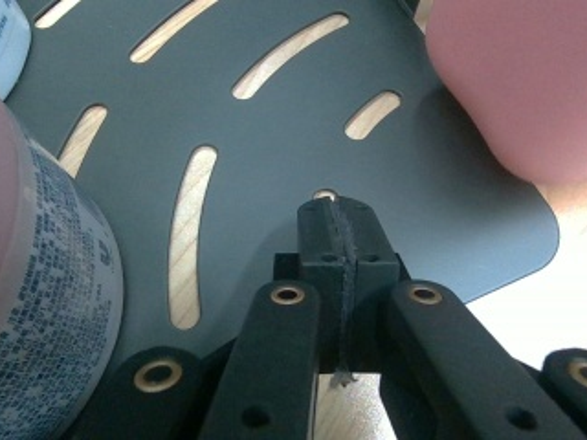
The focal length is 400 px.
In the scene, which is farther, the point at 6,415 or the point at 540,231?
the point at 540,231

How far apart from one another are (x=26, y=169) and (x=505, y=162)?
0.395 ft

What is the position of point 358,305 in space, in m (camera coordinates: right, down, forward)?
(0.011, 0.014, 0.066)

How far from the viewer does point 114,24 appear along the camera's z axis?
146 mm

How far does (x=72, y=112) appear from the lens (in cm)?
13.0

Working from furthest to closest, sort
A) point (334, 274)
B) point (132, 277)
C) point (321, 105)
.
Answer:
1. point (321, 105)
2. point (132, 277)
3. point (334, 274)

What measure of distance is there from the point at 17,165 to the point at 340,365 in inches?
2.51

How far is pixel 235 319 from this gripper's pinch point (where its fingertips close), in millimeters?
34

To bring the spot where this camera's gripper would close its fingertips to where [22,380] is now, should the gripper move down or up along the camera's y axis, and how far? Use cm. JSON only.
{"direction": "down", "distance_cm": 2.0}

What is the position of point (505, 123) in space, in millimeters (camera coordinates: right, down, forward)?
(58, -26, 108)

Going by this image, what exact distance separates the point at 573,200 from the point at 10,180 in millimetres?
146

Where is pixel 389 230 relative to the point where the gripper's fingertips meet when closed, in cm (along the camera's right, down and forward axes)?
(1.8, -0.4, 0.4)

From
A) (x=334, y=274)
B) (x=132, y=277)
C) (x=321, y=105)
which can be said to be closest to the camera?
(x=334, y=274)

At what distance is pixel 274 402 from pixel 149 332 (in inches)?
2.77

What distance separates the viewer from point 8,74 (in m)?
0.127

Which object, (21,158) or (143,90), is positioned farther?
(143,90)

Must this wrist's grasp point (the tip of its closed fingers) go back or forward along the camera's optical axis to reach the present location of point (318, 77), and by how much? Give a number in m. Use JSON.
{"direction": "forward", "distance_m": 0.027}

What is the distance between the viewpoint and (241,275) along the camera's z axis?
110 mm

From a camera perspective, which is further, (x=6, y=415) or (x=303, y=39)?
(x=303, y=39)

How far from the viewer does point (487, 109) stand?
4.34 inches

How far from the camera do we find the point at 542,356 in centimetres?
10.5

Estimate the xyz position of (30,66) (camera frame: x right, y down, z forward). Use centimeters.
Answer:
(-9.1, -5.3, 13.7)

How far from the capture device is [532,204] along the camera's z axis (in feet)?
0.399

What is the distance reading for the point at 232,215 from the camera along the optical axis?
0.384 feet

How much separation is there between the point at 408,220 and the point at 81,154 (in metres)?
0.103

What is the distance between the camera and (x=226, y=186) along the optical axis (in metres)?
0.121

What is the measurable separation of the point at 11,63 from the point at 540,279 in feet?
0.580
